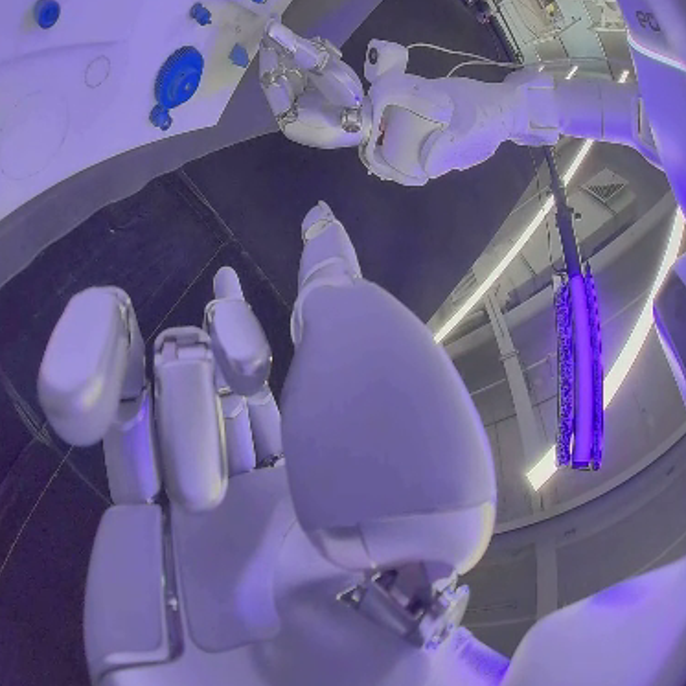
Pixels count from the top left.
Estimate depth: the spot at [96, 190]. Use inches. 6.5 inches.
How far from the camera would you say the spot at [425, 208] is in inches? 42.6 inches.
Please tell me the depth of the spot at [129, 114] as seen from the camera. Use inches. 5.5 inches.
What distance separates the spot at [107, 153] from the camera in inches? 5.7 inches.
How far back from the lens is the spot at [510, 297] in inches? 106.9 inches.
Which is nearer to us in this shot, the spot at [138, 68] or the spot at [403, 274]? The spot at [138, 68].
